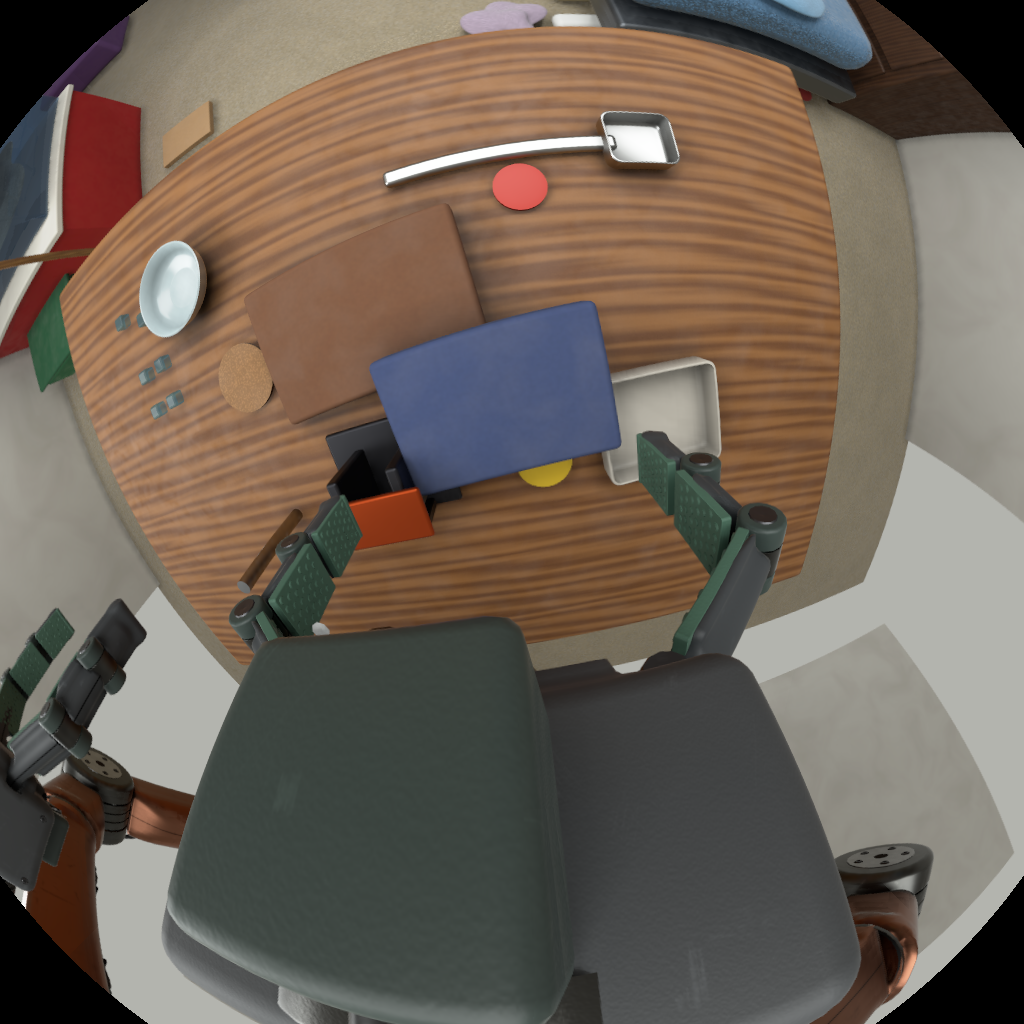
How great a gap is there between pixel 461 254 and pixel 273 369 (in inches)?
8.31

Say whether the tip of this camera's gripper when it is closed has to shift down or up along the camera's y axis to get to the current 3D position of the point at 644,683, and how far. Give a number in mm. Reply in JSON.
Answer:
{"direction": "down", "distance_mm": 35}

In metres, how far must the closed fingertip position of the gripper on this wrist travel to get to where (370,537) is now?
0.20

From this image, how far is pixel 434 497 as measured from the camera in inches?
16.17

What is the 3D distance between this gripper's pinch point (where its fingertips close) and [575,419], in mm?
160

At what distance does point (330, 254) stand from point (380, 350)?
0.350 feet

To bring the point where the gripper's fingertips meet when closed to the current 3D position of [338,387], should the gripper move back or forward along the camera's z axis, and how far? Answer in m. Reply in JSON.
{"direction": "forward", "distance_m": 0.149}

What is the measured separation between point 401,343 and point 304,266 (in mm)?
126

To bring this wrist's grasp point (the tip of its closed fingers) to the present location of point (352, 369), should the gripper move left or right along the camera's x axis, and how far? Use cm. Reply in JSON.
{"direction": "left", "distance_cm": 13.8}

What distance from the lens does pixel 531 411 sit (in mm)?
300

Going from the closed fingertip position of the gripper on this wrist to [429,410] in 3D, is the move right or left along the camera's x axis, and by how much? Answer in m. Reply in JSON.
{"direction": "left", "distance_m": 0.058}

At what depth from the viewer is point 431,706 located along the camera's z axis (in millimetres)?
26

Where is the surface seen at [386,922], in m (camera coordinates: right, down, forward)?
(-0.007, 0.024, 0.012)

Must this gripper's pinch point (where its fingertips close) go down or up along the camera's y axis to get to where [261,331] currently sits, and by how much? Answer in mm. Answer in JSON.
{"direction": "up", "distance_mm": 164}

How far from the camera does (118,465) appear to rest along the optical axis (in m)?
0.36

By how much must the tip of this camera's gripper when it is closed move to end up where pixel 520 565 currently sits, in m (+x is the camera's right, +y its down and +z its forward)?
(0.021, 0.079, 0.302)

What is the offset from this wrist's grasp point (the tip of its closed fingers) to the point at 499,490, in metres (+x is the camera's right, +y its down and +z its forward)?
(-0.004, -0.012, 0.247)

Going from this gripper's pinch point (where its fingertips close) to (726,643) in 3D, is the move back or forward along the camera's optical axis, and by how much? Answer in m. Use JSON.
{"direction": "back", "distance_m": 0.100}

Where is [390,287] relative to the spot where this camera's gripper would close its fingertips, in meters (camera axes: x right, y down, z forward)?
(-0.096, -0.183, 0.106)

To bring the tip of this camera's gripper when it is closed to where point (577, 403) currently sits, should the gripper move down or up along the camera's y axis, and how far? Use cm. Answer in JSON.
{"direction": "up", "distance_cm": 7.6}
